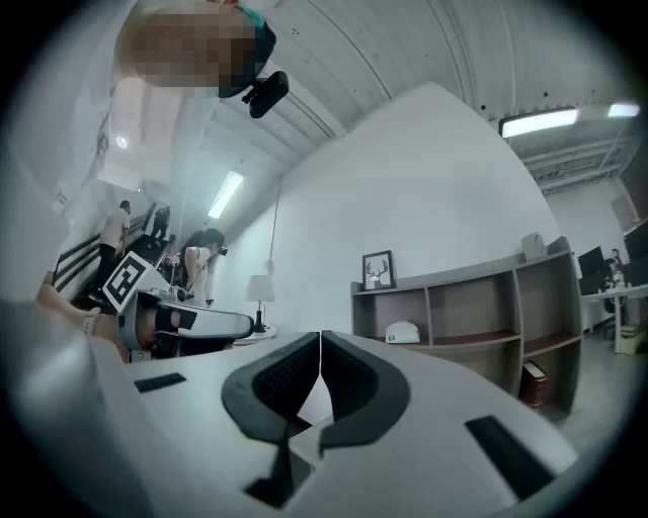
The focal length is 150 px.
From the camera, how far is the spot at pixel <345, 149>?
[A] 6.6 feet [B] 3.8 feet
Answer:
B
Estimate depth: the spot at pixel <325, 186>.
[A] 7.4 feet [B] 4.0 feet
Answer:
B
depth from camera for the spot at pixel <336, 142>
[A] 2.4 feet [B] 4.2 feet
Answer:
B
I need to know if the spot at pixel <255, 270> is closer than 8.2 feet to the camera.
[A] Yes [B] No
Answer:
A
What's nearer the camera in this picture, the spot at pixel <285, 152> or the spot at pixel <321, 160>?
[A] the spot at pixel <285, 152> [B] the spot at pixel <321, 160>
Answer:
B
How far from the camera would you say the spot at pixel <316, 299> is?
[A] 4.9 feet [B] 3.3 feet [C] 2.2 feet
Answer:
B
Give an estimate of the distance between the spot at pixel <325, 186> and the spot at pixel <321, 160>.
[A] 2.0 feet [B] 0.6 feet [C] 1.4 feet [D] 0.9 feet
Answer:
C
